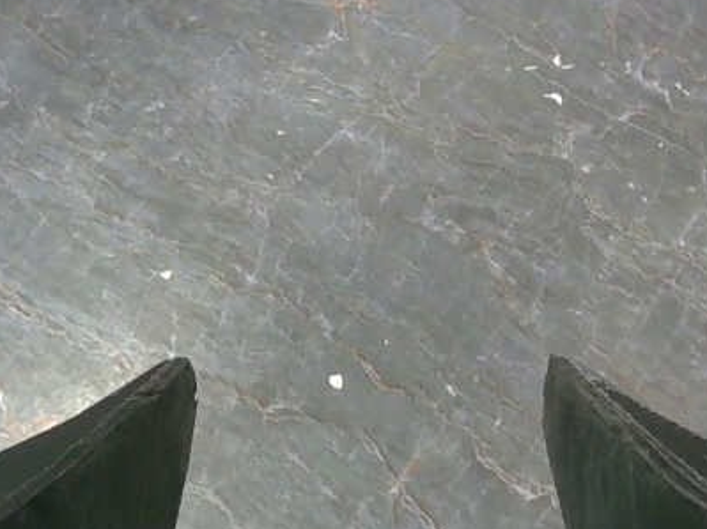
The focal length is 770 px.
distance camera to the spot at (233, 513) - 340 mm.
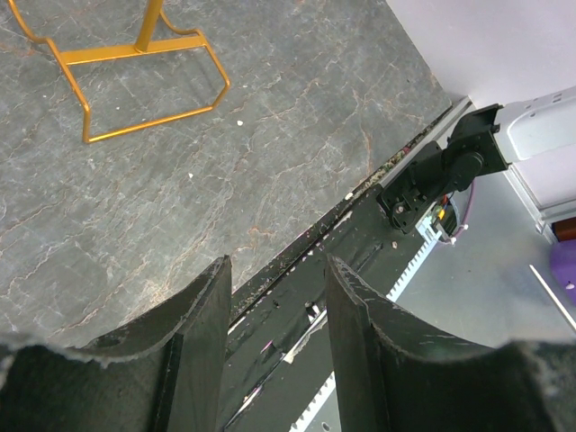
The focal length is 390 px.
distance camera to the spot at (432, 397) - 50 mm.
